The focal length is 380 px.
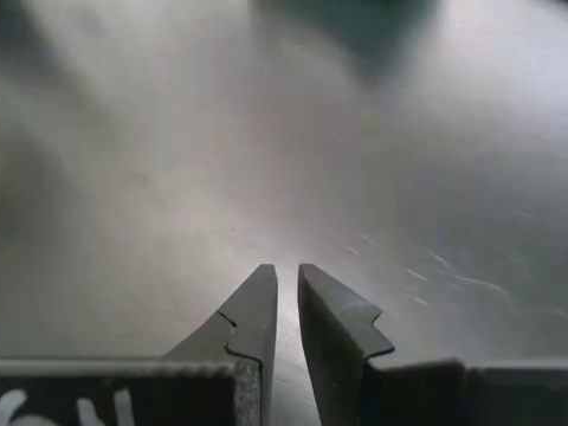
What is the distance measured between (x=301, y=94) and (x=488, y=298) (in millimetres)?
170

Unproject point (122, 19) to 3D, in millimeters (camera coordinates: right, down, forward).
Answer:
(-136, -163, 312)

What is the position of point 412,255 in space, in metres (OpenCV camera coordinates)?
(0.068, 0.022, 0.210)

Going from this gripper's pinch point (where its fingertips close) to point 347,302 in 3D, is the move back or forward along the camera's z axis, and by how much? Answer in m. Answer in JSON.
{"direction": "back", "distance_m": 0.029}

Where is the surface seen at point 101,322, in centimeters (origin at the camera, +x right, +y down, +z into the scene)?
(-9.2, 5.5, 18.5)

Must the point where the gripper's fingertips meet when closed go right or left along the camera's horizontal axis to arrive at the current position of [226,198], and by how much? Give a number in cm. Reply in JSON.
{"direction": "left", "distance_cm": 3.6}

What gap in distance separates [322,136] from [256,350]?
0.205 metres

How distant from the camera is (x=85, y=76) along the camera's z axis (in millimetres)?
276

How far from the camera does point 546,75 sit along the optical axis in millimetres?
284

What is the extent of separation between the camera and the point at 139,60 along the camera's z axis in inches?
11.23

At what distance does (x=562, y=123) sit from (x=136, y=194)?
0.274 meters

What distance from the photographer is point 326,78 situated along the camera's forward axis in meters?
0.279

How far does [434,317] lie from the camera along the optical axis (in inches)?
7.59

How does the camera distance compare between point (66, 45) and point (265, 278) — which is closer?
point (265, 278)

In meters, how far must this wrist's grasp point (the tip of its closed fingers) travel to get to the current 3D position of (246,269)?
0.096

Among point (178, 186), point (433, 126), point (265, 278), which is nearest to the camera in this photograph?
point (265, 278)

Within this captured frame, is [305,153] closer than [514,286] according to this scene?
No

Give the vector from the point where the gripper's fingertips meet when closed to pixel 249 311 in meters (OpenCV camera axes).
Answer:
(-0.008, 0.000, -0.036)

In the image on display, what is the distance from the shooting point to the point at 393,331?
0.069 metres

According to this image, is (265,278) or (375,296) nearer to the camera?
(265,278)

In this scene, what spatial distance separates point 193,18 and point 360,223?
22.6cm

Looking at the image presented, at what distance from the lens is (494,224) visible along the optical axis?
22.1cm

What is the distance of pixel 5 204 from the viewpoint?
8.56 inches

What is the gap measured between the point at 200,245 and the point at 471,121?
0.192 m

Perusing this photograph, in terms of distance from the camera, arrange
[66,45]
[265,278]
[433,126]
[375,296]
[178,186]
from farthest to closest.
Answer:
[66,45] → [433,126] → [178,186] → [375,296] → [265,278]

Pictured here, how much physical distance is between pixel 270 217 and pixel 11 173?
0.168 metres

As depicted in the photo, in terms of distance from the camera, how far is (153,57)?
28.8 centimetres
